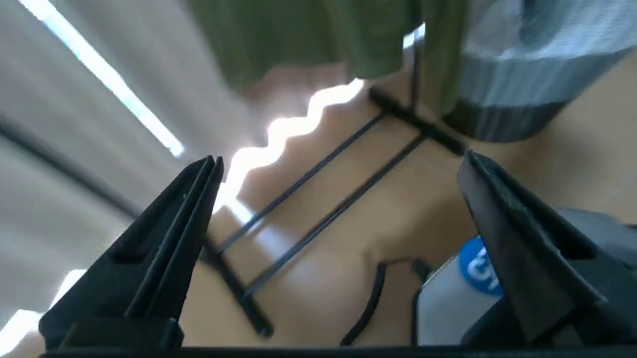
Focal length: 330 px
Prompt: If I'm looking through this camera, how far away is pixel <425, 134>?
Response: about 101 cm

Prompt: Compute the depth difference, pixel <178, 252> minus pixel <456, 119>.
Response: about -82 cm

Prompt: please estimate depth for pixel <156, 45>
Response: about 70 cm

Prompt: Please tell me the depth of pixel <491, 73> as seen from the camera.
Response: about 74 cm

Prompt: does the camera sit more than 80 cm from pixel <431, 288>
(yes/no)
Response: no

